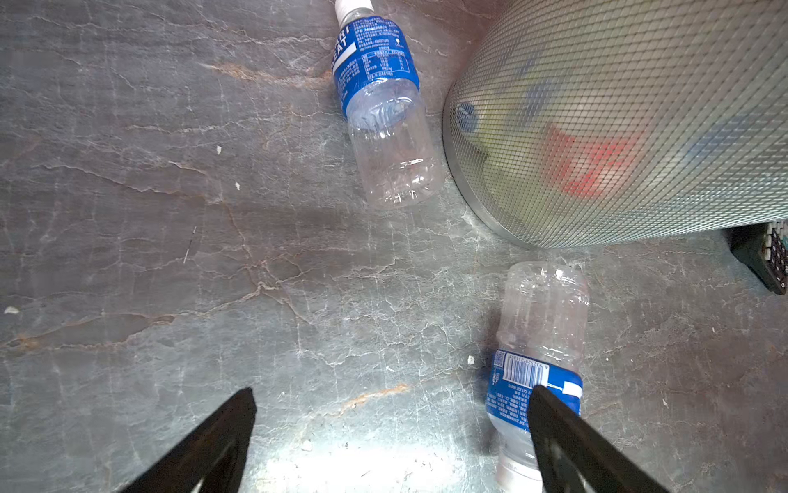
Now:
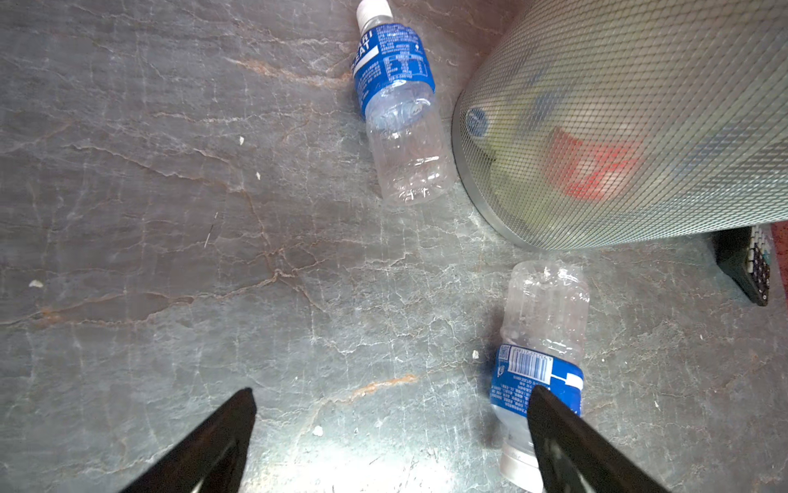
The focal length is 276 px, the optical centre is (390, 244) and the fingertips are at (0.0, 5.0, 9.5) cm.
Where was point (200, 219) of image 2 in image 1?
[178, 234]
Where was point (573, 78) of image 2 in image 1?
[563, 69]
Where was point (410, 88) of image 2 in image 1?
[391, 86]
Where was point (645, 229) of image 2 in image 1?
[648, 228]
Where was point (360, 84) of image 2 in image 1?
[340, 84]
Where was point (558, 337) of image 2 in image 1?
[555, 343]
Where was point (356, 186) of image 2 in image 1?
[341, 191]
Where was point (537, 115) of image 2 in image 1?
[526, 110]
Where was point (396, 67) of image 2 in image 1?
[375, 65]
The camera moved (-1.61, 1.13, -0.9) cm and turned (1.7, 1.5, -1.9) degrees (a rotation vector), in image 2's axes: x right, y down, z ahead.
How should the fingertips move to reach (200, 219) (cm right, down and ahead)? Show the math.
Match in image 1: (178, 234)
Lens distortion: small
Without the rotation = (178, 234) rotated by (-1.7, -1.5, 1.9) degrees = (167, 235)
Parallax in x = 167 − 200 = -33 px
Pixels from centre = 167 − 390 = -223 px
Depth = (focal length × move right − pixels from centre × move ahead) ÷ parallax = (276 × (-1.61) − (-223) × (-0.9)) ÷ (-33) = (-444.36 − 200.7) ÷ (-33) = -645.06 ÷ (-33) = 19.5 cm
Right of the camera = (x − centre x) × depth ÷ focal length = (200 − 390) × 19.5 ÷ 276 = -13.4 cm
Down from the camera = (y − centre y) × depth ÷ focal length = (219 − 244) × 19.5 ÷ 276 = -1.8 cm
Offset = (right, down, depth) − fingertips = (-13.4, -1.8, 19.5) − (0.0, 5.0, 9.5) = (-13.4, -6.8, 10.0) cm
If I closed now, would that point be between the fingertips? no
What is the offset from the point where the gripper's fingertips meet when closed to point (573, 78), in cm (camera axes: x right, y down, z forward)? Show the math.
Match in image 1: (563, 69)
Lens distortion: small
Without the rotation = (563, 69) rotated by (-1.7, -1.5, 1.9) degrees = (556, 88)
Parallax in x = 556 − 573 = -17 px
Pixels from centre = 556 − 390 = 166 px
Depth = (focal length × move right − pixels from centre × move ahead) ÷ parallax = (276 × (-1.61) − 166 × (-0.9)) ÷ (-17) = (-444.36 − (-149.4)) ÷ (-17) = -294.96 ÷ (-17) = 17.4 cm
Right of the camera ≈ 11.5 cm
Down from the camera ≈ -9.8 cm
Offset = (right, down, depth) − fingertips = (11.5, -9.8, 17.4) − (0.0, 5.0, 9.5) = (11.5, -14.8, 7.9) cm
If I closed now, would that point be between the fingertips? no
